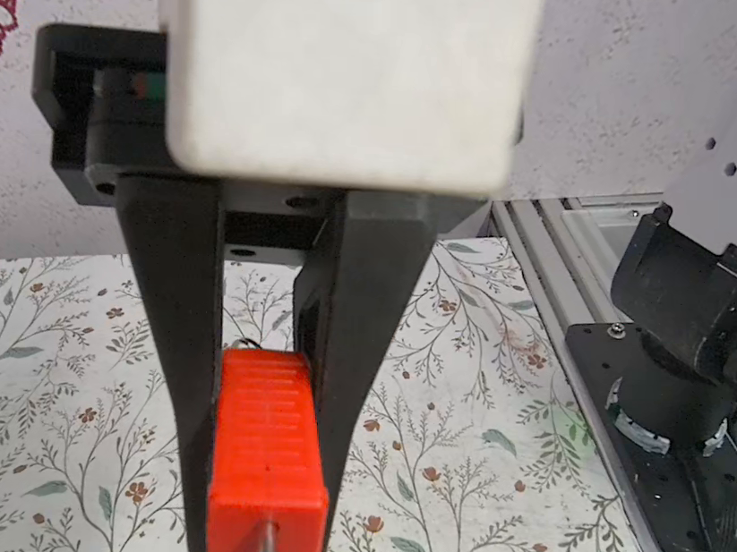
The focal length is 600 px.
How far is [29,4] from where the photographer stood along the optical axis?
567 mm

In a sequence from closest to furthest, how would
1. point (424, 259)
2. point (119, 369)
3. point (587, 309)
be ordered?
point (424, 259) < point (119, 369) < point (587, 309)

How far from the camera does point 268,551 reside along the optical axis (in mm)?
93

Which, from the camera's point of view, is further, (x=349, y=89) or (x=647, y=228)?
(x=647, y=228)

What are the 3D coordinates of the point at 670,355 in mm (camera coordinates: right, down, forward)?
(183, 50, 409)

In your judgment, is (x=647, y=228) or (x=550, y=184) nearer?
(x=647, y=228)

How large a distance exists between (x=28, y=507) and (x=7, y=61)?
435 millimetres

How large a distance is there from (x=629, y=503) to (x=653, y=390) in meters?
0.070

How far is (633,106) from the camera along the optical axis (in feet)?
2.239

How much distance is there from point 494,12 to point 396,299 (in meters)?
0.070

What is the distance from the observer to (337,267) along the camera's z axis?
0.125 meters

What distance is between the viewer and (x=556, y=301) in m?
0.579

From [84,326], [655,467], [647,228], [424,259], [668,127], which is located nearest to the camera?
[424,259]

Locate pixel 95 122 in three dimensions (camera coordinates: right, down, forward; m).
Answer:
(-0.054, -0.028, 0.114)

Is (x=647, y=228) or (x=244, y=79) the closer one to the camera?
(x=244, y=79)

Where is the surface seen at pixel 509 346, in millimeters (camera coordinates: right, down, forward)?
(112, 58, 526)

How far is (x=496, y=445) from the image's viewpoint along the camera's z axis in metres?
0.440

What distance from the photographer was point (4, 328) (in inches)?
20.69

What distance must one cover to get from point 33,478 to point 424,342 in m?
0.329

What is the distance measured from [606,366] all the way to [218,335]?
17.23 inches

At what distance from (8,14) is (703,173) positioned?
0.594 metres

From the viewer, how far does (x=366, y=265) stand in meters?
0.124

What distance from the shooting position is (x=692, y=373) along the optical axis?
404 mm
